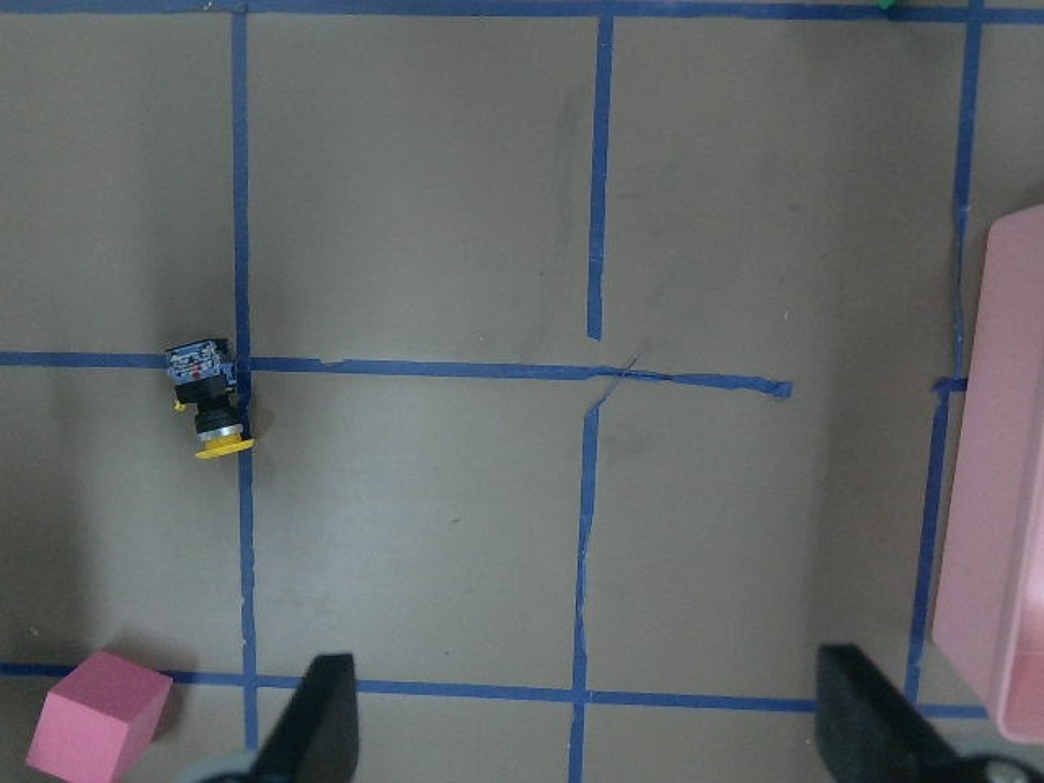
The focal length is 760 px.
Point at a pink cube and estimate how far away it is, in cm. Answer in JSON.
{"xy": [100, 718], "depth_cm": 50.4}
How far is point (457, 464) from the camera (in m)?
0.526
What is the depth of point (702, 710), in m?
0.542
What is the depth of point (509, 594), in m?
0.537
